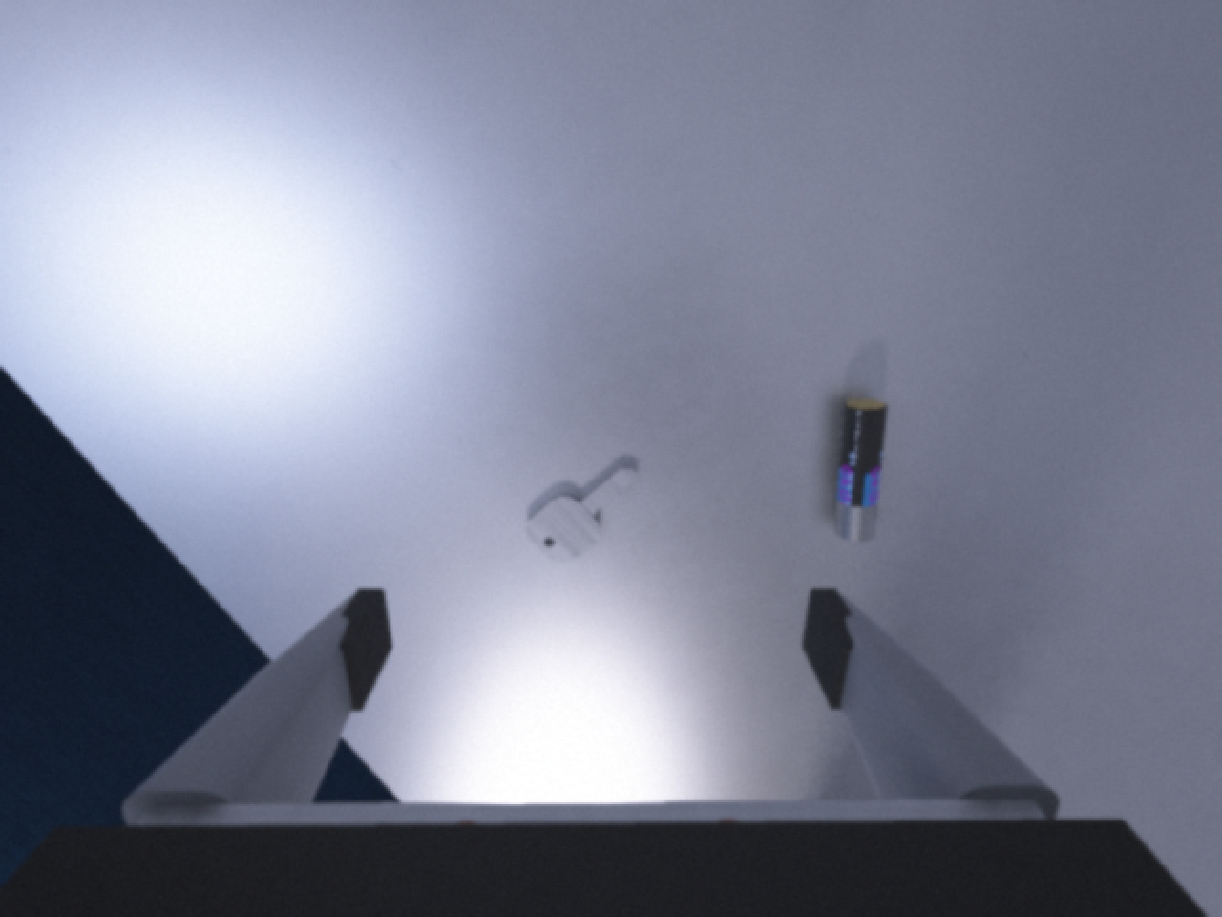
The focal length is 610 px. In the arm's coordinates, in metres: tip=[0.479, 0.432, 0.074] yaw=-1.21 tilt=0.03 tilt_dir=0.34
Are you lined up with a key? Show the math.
Key: pixel (573, 518)
Where the gripper would land: (599, 473)
Error right in the image ≈ -0.009 m
Error up in the image ≈ -0.017 m
Image right, in the arm's axes = (cos(yaw), sin(yaw)) = (cos(-1.21), sin(-1.21)) = (0.353, -0.936)
Image up, in the arm's axes = (-sin(yaw), cos(yaw)) = (0.936, 0.353)
Move = error right × image right + error up × image up = -0.009 × (0.353, -0.936) + (-0.017) × (0.936, 0.353) = (-0.019, 0.002) m
New position = tip + move = (0.479, 0.432) + (-0.019, 0.002) = (0.460, 0.434) m
Length of the move = √((-0.019)² + 0.002²) = 0.019 m
Lined up (within 0.02 m)? 0.019 < 0.02, so yes
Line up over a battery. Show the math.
Battery: pixel (860, 469)
Where the gripper would land: (599, 473)
Error right in the image ≈ 0.091 m
Error up in the image ≈ 0.006 m
Image right, in the arm's axes = (cos(yaw), sin(yaw)) = (cos(-1.21), sin(-1.21)) = (0.353, -0.936)
Image up, in the arm's axes = (-sin(yaw), cos(yaw)) = (0.936, 0.353)
Move = error right × image right + error up × image up = 0.091 × (0.353, -0.936) + 0.006 × (0.936, 0.353) = (0.038, -0.083) m
New position = tip + move = (0.479, 0.432) + (0.038, -0.083) = (0.517, 0.349) m
Length of the move = √(0.038² + (-0.083)²) = 0.091 m
Already lined up (within 0.02 m)? 0.091 ≥ 0.02, so no
